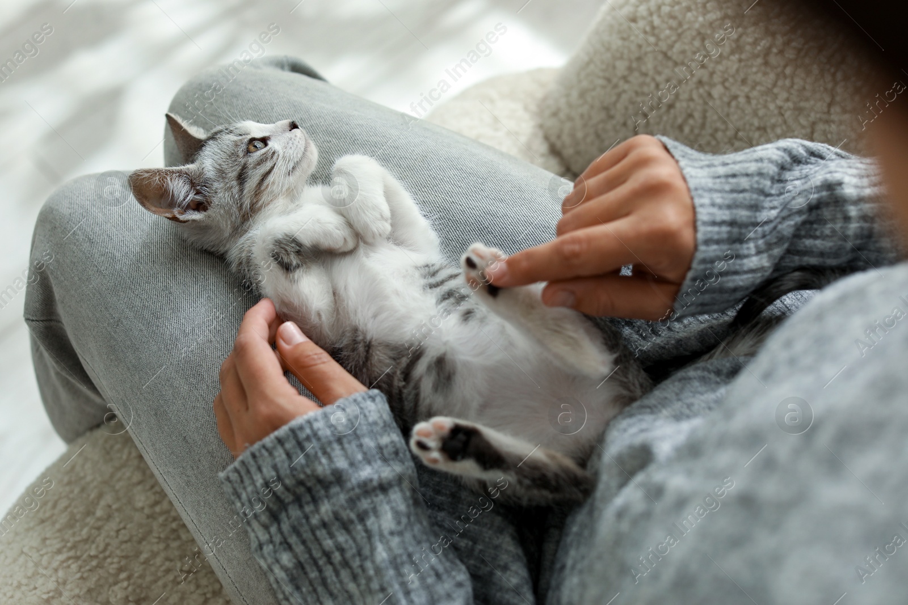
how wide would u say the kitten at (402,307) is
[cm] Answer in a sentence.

From the image, the width of the kitten at (402,307) is estimated at 10.9 centimeters.

